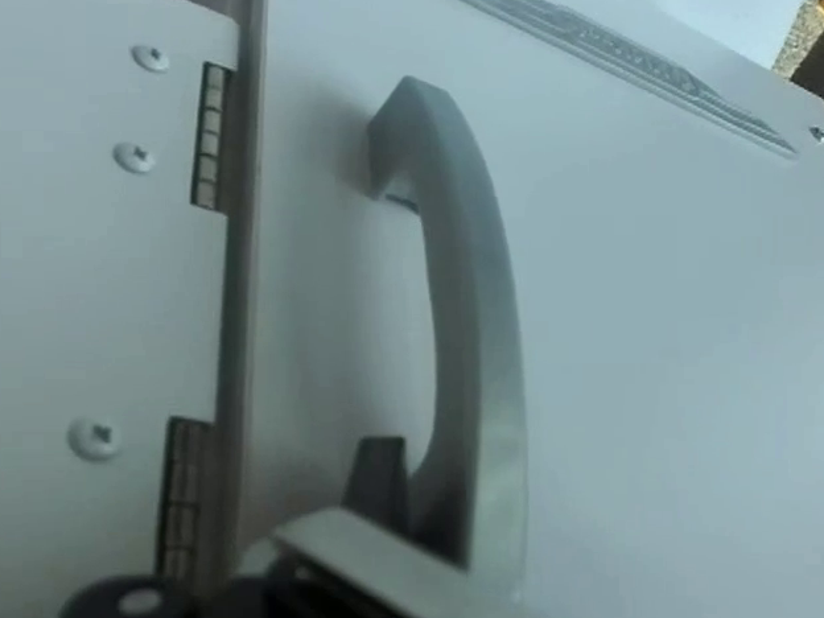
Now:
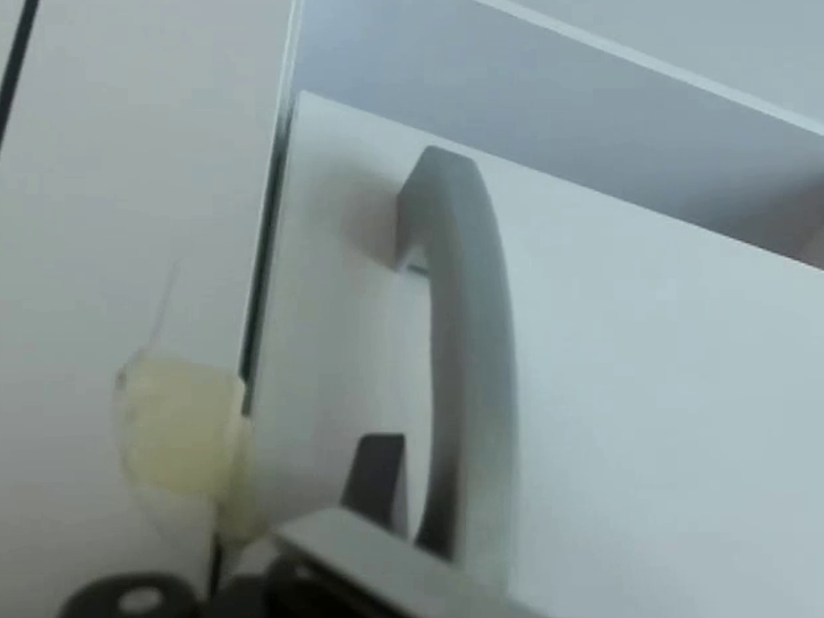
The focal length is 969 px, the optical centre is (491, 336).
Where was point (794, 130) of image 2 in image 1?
out of view
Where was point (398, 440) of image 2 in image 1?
on the gripper
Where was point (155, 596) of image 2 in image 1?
on the gripper
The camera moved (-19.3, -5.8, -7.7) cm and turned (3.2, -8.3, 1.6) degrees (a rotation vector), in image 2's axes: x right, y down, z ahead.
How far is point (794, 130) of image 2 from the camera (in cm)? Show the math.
Same point in image 1: out of view, so can't triangulate
Estimated depth ≈ 37.2 cm
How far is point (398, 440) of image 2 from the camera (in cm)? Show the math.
Same point in image 1: it moves with the camera, so can't triangulate
Estimated depth ≈ 15.0 cm
